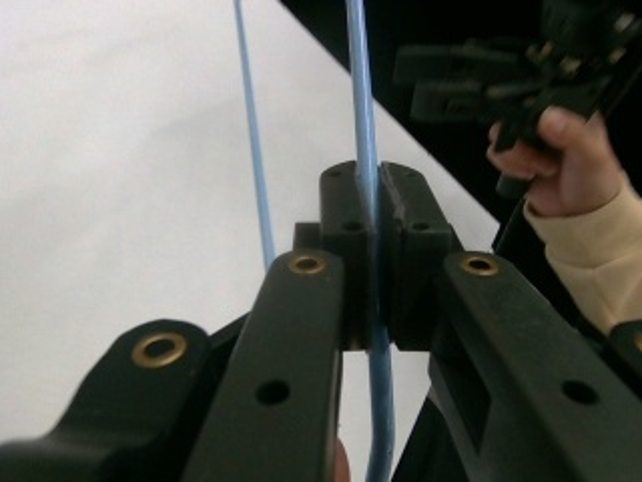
The spot at 346,85 appears at a camera distance of 503 mm.
The camera sees the spot at 151,35 at a depth of 378 mm.
The spot at 630,75 appears at a camera distance of 273 mm.
The spot at 151,35 lies at a distance from the spot at 346,85 of about 214 mm.
The spot at 55,181 lies at roughly 269 mm from the camera.
The z-distance from the camera to the spot at 47,286 is 238 mm.
